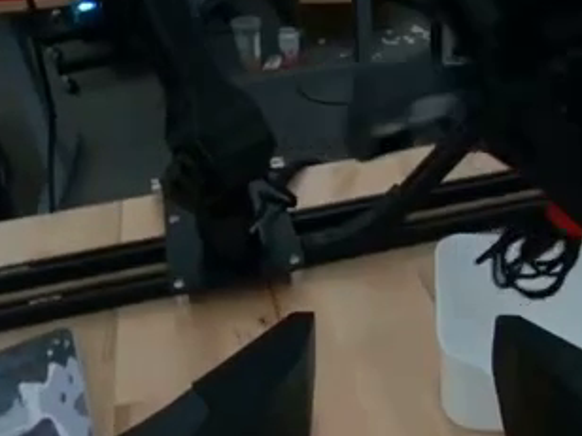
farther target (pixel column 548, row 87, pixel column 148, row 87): pixel column 148, row 87
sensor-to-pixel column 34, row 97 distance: 2332 mm
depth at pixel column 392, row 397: 465 mm
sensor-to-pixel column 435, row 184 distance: 579 mm
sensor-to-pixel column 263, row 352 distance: 87 mm
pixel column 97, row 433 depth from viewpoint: 472 mm
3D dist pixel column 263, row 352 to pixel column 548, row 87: 210 mm
